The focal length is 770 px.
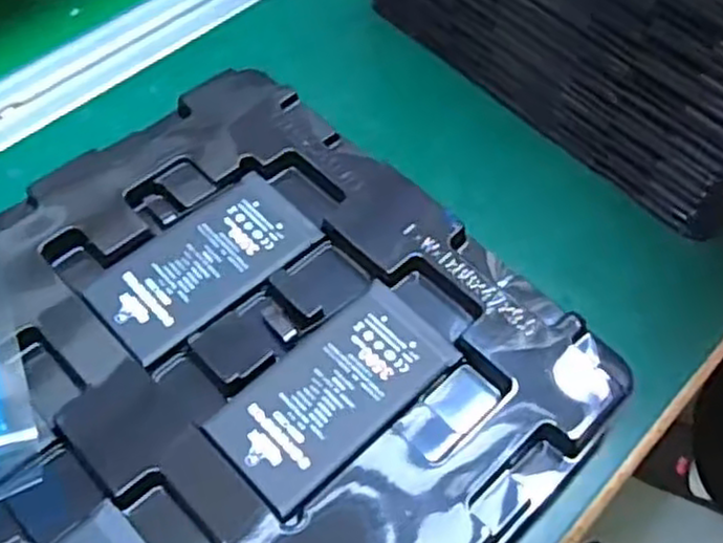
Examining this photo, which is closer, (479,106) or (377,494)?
(377,494)

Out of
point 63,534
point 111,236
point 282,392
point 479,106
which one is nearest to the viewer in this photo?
point 63,534

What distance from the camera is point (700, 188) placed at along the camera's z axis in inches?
13.36

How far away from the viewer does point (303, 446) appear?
0.861 feet

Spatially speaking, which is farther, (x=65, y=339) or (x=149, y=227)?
(x=149, y=227)

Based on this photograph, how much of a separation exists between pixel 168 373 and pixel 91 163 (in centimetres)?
10.3

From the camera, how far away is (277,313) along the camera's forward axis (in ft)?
0.952

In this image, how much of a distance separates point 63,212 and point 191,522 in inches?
5.37

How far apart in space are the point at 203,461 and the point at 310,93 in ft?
0.715

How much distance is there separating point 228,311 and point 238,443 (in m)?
0.053

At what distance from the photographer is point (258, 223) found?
31.3 centimetres

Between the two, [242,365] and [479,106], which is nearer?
[242,365]

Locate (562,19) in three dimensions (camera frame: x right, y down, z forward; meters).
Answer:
(0.088, -0.110, 0.338)

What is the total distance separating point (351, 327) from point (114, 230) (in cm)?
10.3

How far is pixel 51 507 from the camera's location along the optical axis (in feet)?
0.812

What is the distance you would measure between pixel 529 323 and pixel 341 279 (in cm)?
7.3

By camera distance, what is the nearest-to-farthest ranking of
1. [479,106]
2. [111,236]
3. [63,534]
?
[63,534] → [111,236] → [479,106]

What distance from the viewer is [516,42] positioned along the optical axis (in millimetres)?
368

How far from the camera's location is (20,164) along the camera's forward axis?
0.359 m

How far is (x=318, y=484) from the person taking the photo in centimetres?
25.6

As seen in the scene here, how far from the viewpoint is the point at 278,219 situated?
12.40 inches

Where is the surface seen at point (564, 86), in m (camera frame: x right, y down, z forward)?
(0.094, -0.086, 0.359)

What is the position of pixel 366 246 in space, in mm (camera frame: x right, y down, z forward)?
(2, -10, 305)
